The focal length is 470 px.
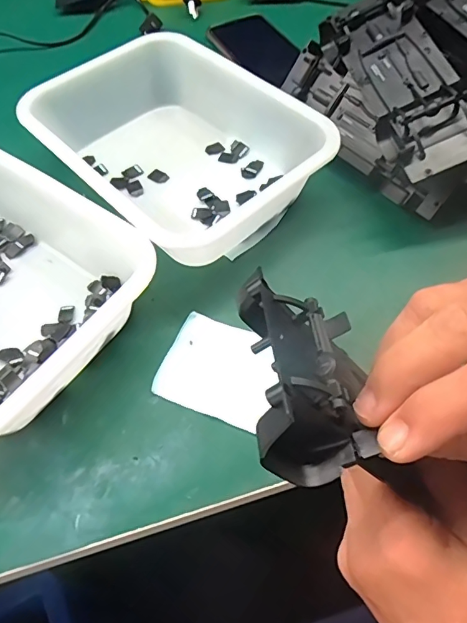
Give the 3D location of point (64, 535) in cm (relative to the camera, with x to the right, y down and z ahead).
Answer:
(-10.2, 13.5, 28.4)

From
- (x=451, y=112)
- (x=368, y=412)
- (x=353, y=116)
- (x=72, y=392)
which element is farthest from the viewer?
(x=353, y=116)

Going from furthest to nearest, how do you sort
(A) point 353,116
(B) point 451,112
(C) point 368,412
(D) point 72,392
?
(A) point 353,116 → (B) point 451,112 → (D) point 72,392 → (C) point 368,412

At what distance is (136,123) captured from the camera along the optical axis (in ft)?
1.614

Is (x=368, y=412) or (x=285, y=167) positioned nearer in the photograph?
(x=368, y=412)

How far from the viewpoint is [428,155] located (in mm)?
361

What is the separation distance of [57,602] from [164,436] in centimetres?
36.0

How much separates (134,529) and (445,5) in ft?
1.534

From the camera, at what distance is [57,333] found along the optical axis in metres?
0.351

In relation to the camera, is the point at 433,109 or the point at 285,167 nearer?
the point at 433,109

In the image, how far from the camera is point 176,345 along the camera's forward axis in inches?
13.83

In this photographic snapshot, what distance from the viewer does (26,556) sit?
0.278 metres

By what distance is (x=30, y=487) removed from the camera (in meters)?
0.299

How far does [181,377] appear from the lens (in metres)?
0.337

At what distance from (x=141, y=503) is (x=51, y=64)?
54.1cm

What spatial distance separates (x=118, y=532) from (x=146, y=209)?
0.874ft

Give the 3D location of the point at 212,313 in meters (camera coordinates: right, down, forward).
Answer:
(-0.017, 0.001, 0.364)

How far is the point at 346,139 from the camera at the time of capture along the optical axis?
1.408 ft

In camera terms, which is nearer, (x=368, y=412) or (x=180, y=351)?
(x=368, y=412)

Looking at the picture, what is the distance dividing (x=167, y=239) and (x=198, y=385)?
4.15 inches

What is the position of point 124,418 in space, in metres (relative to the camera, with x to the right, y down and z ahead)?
(-0.074, 0.073, 0.321)

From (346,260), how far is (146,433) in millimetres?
211

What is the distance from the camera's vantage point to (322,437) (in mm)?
173
